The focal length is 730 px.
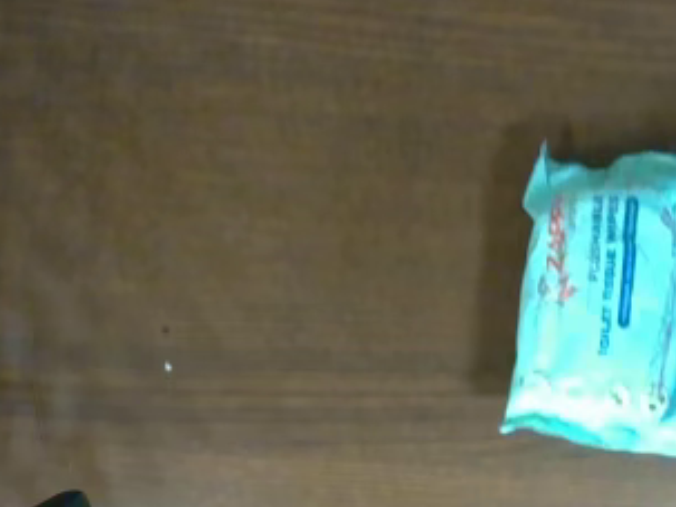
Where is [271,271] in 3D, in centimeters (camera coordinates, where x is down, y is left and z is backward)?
(0.8, 2.8, -32.7)

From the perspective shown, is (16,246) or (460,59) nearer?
(460,59)

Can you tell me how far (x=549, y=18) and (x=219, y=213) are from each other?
0.168 m

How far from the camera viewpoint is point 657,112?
300 mm

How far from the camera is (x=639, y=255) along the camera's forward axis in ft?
0.862

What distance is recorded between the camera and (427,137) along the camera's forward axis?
0.317m

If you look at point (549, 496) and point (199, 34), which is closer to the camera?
point (549, 496)

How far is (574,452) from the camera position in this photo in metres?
0.305

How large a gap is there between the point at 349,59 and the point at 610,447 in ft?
0.651

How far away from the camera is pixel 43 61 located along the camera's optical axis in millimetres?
344

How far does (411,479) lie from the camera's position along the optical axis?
31.7 cm

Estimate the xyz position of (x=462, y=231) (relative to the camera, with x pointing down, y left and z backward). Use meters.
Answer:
(-0.010, -0.055, -0.314)

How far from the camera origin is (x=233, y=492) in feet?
1.080

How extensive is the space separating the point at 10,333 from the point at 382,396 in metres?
0.166

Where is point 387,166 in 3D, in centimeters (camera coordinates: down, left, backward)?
(-3.8, -2.2, -31.9)

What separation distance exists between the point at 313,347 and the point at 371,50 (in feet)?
0.434

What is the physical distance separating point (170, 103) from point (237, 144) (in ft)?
0.112

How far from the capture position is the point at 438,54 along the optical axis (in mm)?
316

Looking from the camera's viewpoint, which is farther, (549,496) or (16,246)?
(16,246)

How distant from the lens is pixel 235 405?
0.329 metres

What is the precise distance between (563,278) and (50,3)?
252 millimetres
